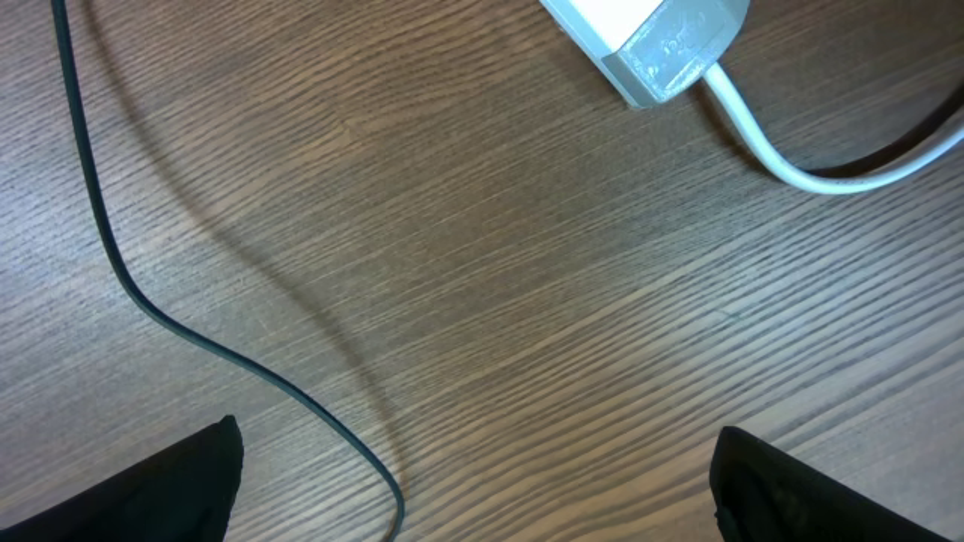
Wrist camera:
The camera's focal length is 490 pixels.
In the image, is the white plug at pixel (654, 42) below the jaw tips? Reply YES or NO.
NO
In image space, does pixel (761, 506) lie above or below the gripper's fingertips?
below
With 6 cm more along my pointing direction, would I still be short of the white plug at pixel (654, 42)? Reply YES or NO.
YES
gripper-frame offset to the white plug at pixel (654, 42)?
6.7 cm to the right; 7.3 cm up; 13.4 cm forward
